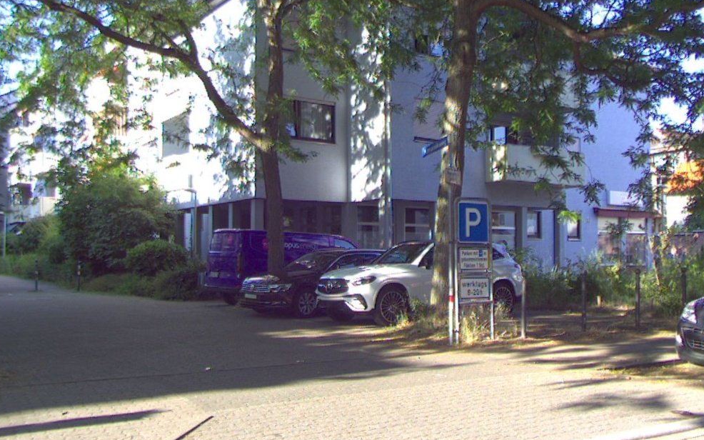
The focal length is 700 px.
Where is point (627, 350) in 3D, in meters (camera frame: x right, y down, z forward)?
(3.83, 1.74, 9.86)

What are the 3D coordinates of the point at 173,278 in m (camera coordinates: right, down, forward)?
(-5.38, 1.72, 21.00)

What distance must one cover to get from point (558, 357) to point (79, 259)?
25094 millimetres

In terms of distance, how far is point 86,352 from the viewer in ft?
31.1

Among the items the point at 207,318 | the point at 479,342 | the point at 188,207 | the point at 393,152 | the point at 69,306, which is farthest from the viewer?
the point at 188,207

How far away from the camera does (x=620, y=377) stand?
26.8ft

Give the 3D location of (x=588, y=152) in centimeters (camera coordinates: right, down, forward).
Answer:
(1061, -291, 3198)

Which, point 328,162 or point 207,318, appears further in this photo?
point 328,162

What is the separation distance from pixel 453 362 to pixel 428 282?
3.78m

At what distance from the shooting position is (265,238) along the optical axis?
56.9 ft

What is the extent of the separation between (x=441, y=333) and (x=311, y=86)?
547 inches

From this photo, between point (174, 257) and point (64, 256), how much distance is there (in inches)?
327

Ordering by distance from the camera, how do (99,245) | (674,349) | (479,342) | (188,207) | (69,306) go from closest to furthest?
(674,349) < (479,342) < (69,306) < (188,207) < (99,245)

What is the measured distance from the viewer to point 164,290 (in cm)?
2069

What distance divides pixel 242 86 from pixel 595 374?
16541 mm

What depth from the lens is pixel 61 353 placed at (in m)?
9.42

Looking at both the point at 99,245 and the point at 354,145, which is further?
the point at 99,245

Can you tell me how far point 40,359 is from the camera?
8.85 meters

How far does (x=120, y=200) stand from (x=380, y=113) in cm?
1014

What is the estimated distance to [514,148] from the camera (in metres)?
24.4

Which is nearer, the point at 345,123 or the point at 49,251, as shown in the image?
the point at 345,123

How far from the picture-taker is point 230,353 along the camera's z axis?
30.7ft

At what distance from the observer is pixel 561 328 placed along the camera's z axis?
11.8m
